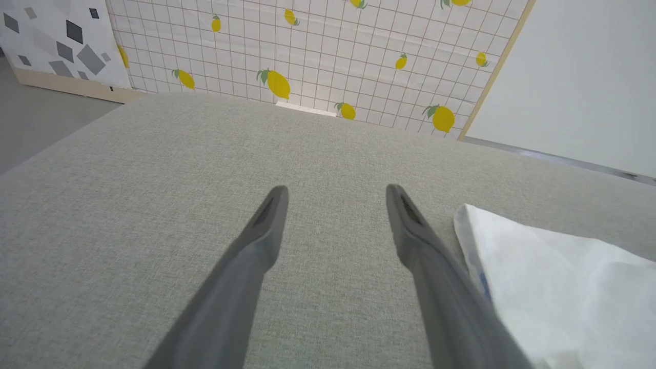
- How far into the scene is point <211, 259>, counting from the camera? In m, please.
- 0.188 m
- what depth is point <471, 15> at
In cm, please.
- 69.4 cm
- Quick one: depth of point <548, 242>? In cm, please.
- 21.7 cm
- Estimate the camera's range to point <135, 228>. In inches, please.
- 7.9 in
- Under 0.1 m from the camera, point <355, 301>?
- No
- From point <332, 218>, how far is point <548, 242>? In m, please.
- 0.195 m
